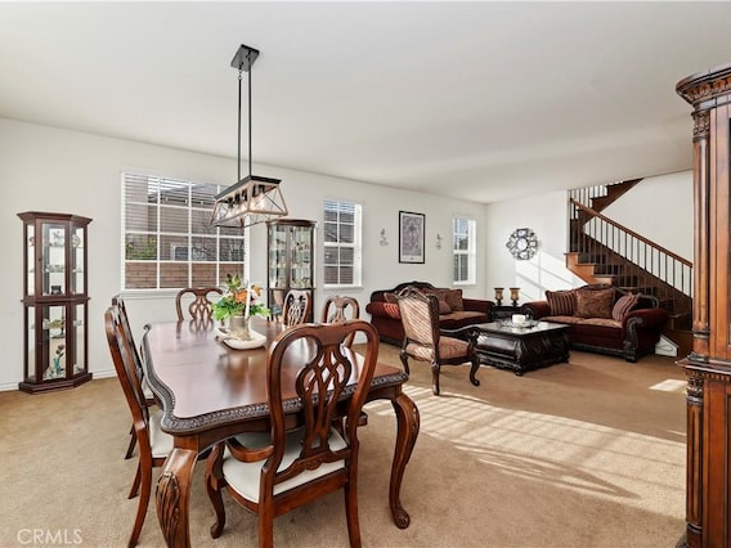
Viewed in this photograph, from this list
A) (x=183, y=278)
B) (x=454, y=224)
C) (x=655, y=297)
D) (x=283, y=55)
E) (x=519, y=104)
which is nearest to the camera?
(x=283, y=55)

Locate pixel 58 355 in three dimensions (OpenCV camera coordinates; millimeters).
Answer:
(-3129, 832, 3640)

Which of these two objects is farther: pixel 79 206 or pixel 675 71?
pixel 79 206

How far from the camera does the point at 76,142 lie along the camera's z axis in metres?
3.84

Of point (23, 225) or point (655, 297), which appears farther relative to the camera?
point (655, 297)

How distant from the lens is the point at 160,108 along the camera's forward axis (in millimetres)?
3300

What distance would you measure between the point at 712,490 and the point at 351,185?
17.7 feet

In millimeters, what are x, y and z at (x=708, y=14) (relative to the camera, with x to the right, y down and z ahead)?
(1976, -1500, 2256)

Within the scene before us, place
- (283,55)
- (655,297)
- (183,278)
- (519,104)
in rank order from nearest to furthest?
(283,55)
(519,104)
(183,278)
(655,297)

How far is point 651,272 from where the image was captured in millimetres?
6674

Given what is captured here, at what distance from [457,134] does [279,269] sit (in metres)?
2.82

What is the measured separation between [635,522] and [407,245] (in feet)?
17.6

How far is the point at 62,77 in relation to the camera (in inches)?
108

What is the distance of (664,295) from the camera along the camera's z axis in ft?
21.1

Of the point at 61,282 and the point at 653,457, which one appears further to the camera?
the point at 61,282

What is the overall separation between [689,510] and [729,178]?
1.38 m

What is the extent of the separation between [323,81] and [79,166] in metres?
2.94

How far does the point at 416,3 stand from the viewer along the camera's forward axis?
2.08 metres

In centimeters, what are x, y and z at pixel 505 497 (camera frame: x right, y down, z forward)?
(75, 121, 206)

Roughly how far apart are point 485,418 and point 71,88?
433 cm

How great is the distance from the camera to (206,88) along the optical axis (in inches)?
116

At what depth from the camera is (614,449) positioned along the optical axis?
2632 mm

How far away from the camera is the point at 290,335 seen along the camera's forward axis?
1.20m
